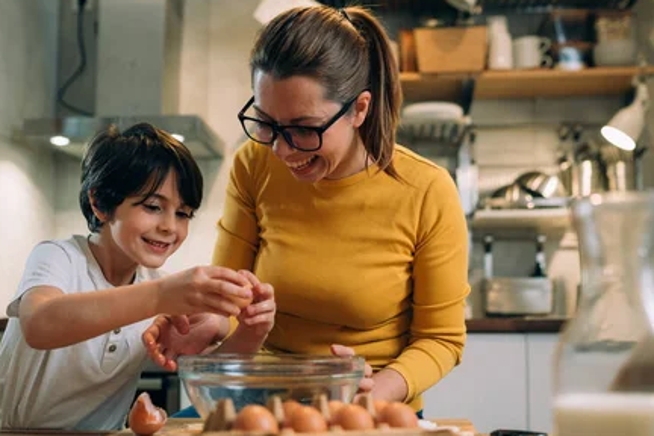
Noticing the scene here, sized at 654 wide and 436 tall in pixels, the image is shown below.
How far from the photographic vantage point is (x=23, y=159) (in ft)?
10.4

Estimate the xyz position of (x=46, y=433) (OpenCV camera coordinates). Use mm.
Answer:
(-401, 308, 1098)

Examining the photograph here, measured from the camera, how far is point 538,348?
264cm

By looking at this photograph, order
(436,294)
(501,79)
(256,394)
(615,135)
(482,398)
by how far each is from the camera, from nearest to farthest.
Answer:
(256,394) < (436,294) < (615,135) < (482,398) < (501,79)

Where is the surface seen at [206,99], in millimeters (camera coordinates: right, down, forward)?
(-532, -524, 3472)

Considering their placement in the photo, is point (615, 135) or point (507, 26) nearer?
point (615, 135)

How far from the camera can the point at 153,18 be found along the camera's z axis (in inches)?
128

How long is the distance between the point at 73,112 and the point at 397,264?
98.2 inches

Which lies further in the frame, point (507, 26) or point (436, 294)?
point (507, 26)

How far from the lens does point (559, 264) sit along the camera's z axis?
3.27 m

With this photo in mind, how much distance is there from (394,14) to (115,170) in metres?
2.27

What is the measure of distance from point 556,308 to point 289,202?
2.04 metres

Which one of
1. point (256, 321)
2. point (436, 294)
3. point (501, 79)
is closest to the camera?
point (256, 321)

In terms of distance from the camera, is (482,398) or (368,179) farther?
(482,398)

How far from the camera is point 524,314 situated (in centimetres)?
304

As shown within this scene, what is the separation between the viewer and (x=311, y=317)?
1442mm

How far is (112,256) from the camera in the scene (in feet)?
4.94

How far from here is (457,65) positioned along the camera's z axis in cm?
299

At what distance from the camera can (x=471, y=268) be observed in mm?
3298

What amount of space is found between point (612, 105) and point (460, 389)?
1.46 m

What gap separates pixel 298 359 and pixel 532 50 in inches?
93.1

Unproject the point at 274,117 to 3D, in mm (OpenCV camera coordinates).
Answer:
(-85, -163, 1282)

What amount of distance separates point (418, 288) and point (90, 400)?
627 millimetres
